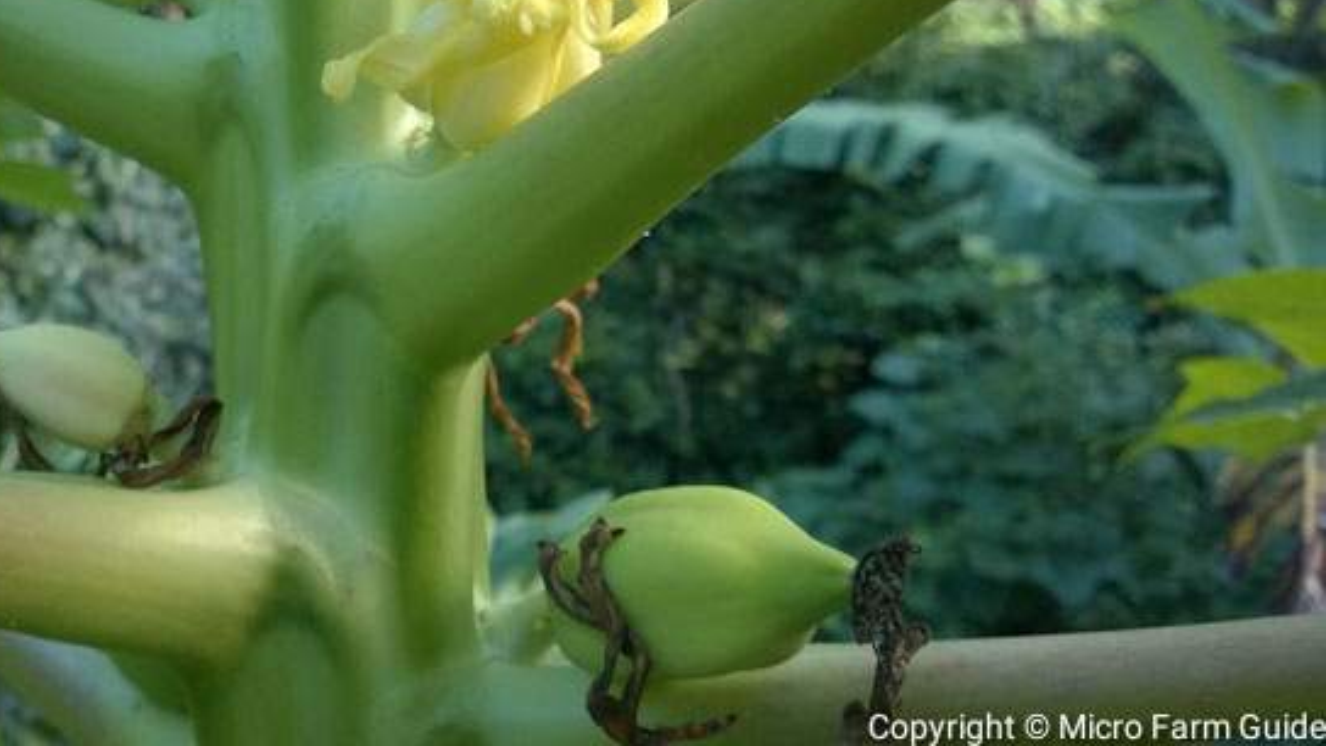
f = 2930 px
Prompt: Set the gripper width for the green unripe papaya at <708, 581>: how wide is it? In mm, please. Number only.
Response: 25

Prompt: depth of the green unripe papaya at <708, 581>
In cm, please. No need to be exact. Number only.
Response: 38

